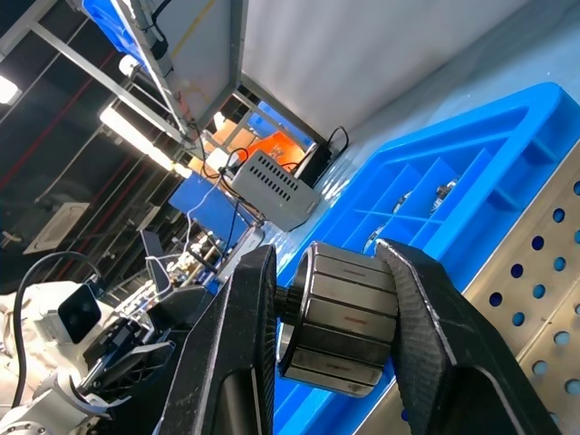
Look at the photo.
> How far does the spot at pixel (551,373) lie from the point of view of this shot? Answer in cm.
13.5 centimeters
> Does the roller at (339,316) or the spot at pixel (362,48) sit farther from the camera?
the spot at pixel (362,48)
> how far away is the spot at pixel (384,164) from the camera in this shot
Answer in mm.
354 millimeters
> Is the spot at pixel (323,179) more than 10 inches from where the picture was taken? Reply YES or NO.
YES
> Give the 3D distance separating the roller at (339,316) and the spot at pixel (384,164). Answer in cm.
29.4 centimeters
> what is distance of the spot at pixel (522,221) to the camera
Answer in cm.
14.6 centimeters
